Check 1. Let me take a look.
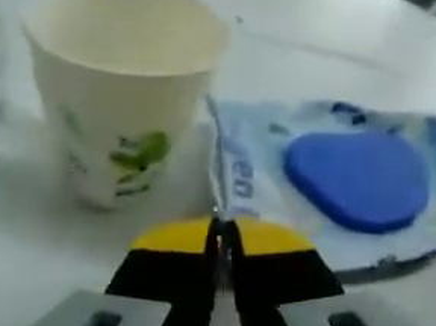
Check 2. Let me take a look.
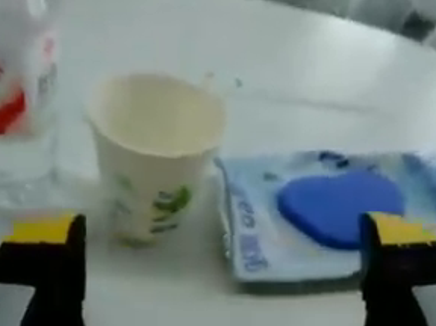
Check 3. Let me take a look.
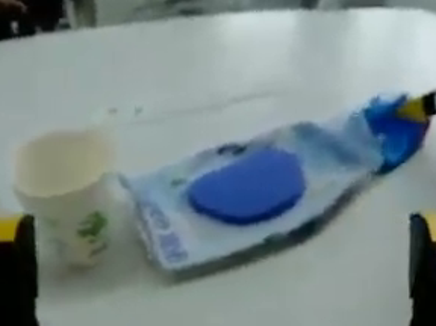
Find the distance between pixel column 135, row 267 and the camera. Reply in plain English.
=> That's 215 millimetres.
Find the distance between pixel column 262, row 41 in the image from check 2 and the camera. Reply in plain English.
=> About 521 millimetres.
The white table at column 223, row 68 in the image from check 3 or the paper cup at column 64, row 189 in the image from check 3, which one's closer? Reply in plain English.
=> Pretty sure it's the paper cup.
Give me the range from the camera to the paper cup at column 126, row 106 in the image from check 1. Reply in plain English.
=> Around 83 millimetres.
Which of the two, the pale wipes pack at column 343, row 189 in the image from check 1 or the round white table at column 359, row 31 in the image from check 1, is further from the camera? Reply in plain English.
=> Farther: the round white table
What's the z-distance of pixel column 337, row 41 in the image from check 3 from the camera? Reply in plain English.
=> Estimated at 733 millimetres.
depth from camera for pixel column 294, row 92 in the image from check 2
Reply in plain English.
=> Its depth is about 384 millimetres.
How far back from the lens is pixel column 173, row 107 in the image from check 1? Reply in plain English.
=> 91 millimetres, roughly.
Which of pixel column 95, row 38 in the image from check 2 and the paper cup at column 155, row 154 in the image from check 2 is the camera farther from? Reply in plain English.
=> Pixel column 95, row 38 in the image from check 2 is the farther one.
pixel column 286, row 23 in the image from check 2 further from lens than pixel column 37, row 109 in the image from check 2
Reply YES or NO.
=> YES
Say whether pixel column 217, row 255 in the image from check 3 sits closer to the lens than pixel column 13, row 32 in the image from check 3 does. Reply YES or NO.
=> YES
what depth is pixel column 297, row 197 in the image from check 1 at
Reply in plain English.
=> Pixel column 297, row 197 in the image from check 1 sits about 159 millimetres away.
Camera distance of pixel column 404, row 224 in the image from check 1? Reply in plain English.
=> The camera is 158 millimetres from pixel column 404, row 224 in the image from check 1.
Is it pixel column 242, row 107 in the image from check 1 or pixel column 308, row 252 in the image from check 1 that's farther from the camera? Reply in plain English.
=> The more distant is pixel column 242, row 107 in the image from check 1.
